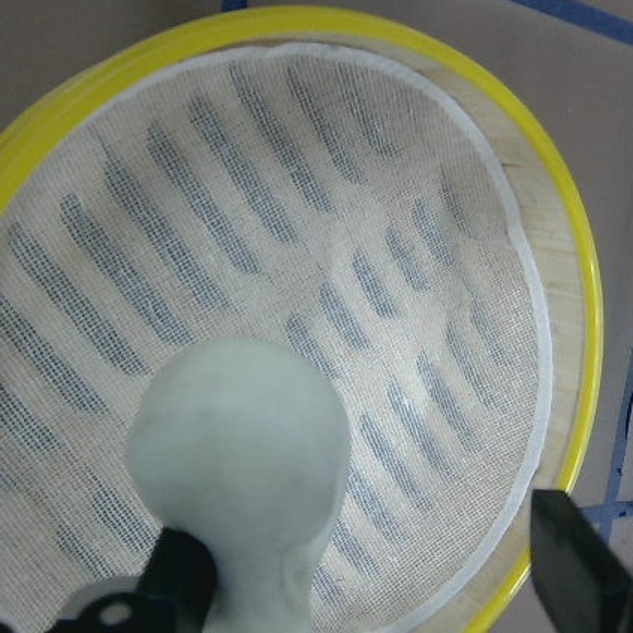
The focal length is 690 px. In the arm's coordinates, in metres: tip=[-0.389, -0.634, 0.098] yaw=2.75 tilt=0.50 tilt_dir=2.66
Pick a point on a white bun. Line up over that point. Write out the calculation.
White bun: at (244, 476)
Going straight down, the gripper lands at: (321, 487)
Offset right in the image ≈ -0.022 m
Offset up in the image ≈ 0.008 m
Image right, in the arm's axes = (cos(yaw), sin(yaw)) = (cos(2.75), sin(2.75)) = (-0.924, 0.382)
Image up, in the arm's axes = (-sin(yaw), cos(yaw)) = (-0.382, -0.924)
Move = offset right × image right + offset up × image up = -0.022 × (-0.924, 0.382) + 0.008 × (-0.382, -0.924) = (0.017, -0.016) m
Goal = tip + move = (-0.389, -0.634) + (0.017, -0.016) = (-0.372, -0.650) m
Length of the move = √(0.017² + (-0.016)²) = 0.023 m
Lined up to begin with (within 0.02 m)? 0.023 ≥ 0.02, so no
